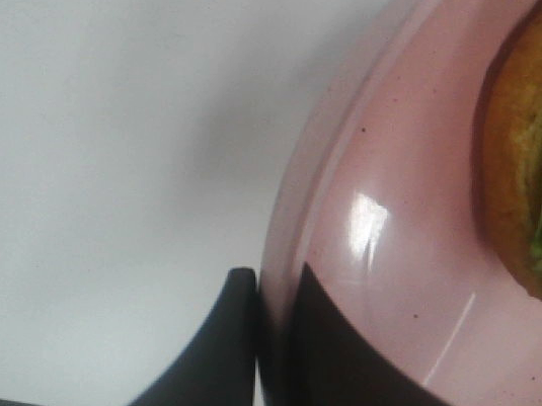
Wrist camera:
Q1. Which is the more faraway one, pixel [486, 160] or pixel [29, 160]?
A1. pixel [29, 160]

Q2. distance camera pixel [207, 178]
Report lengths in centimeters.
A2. 21.2 centimeters

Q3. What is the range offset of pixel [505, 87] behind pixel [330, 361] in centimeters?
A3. 5.7 centimeters

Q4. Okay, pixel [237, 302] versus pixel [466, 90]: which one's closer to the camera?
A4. pixel [237, 302]

